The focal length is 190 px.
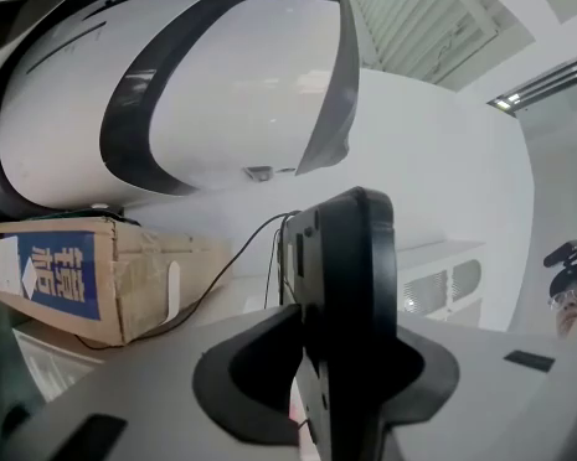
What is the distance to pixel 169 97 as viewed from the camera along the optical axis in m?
0.225

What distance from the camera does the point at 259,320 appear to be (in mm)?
94

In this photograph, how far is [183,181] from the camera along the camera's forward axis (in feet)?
1.359

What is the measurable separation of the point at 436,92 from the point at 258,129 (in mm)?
1527

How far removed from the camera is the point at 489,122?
95.1 centimetres

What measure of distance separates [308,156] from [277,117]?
13.6 cm

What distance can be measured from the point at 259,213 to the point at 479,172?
5.072ft

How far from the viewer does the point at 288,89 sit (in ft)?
0.838

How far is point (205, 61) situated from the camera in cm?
21.0

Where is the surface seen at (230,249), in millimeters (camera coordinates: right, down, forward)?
(-228, 76, 742)

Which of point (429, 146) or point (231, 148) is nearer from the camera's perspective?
point (231, 148)

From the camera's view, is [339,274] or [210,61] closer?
[339,274]

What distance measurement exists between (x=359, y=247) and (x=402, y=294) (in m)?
0.724

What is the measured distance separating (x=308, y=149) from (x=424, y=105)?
120.5 centimetres

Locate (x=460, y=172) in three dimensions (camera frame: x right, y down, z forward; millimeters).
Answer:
(1131, -371, 888)

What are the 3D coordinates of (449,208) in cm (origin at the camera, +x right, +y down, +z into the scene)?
(96.4, -11.6, 87.3)

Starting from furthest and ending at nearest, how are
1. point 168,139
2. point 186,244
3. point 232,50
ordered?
point 186,244 → point 168,139 → point 232,50

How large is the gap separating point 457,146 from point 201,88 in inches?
58.62

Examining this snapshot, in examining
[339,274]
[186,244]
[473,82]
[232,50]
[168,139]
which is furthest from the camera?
[473,82]

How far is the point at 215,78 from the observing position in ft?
0.747

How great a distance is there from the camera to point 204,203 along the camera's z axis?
796mm

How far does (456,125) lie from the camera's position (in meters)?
0.902

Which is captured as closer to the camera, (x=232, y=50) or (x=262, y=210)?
(x=232, y=50)
